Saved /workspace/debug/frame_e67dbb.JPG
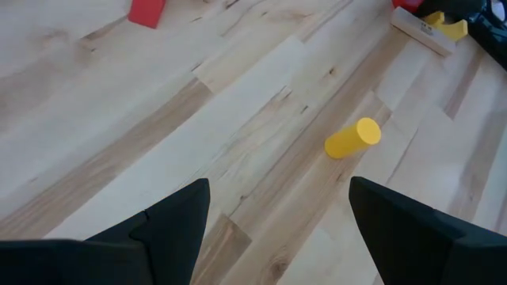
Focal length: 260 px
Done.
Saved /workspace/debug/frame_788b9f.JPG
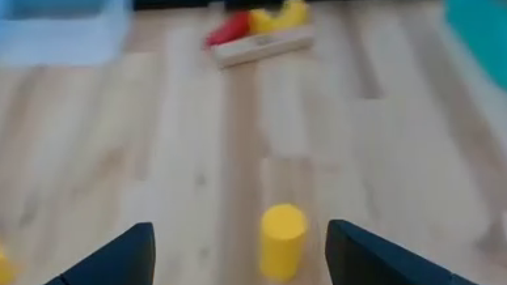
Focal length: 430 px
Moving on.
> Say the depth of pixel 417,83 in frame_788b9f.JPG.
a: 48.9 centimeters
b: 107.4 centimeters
a
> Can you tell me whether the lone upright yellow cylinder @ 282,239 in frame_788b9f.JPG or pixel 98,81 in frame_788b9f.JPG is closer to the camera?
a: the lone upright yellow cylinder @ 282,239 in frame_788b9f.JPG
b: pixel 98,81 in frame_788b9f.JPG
a
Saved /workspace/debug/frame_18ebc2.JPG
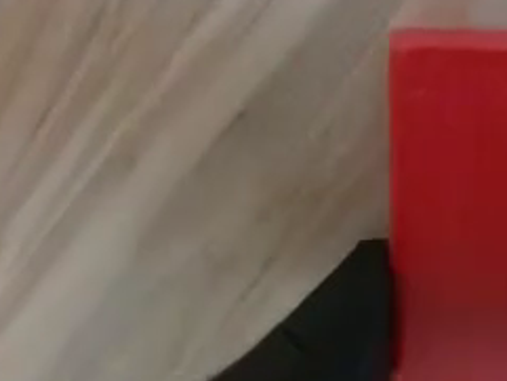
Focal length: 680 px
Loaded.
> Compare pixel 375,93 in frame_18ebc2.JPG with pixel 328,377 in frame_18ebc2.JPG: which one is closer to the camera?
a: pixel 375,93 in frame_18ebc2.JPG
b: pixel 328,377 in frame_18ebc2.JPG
b
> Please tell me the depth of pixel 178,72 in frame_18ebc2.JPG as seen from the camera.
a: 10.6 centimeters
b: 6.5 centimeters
a
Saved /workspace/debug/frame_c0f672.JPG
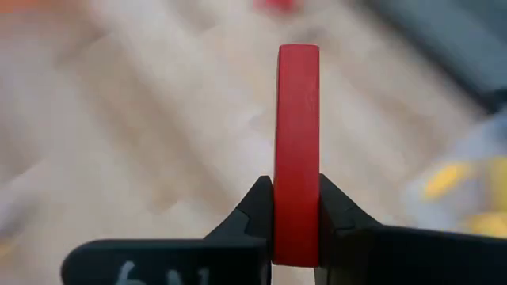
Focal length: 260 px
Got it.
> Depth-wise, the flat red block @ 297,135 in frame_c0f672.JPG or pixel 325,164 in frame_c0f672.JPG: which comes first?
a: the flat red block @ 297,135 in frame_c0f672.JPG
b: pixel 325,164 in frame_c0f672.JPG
a
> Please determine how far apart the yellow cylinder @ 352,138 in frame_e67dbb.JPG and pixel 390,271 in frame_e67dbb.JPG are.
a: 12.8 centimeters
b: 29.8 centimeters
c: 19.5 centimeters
c
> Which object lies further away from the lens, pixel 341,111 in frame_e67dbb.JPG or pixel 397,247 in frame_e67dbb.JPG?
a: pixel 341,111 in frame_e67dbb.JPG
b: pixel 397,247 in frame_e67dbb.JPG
a
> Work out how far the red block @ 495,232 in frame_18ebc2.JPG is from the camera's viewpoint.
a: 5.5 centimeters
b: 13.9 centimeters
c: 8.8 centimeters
c
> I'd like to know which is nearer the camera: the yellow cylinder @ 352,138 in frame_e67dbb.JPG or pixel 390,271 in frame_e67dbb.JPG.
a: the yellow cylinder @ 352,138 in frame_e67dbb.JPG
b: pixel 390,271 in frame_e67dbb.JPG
b
